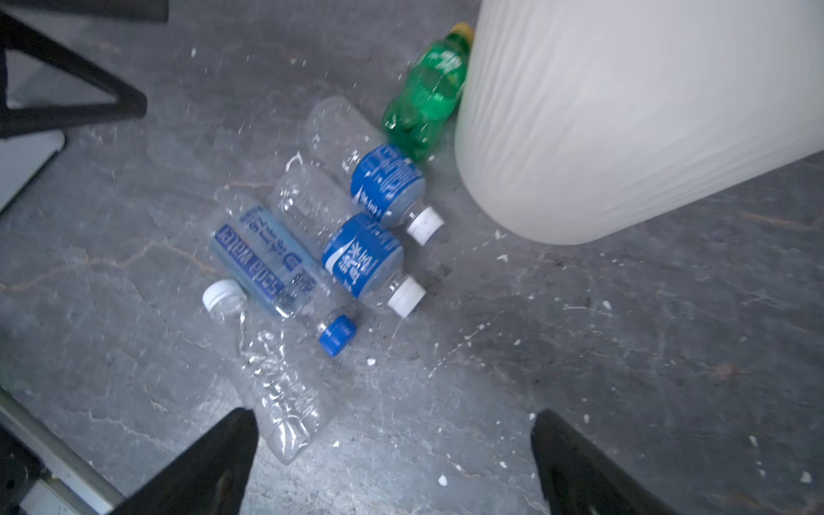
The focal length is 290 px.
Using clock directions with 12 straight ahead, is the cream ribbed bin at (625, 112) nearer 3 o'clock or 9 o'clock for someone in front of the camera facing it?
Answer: 9 o'clock
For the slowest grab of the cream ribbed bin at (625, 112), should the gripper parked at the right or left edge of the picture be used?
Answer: left
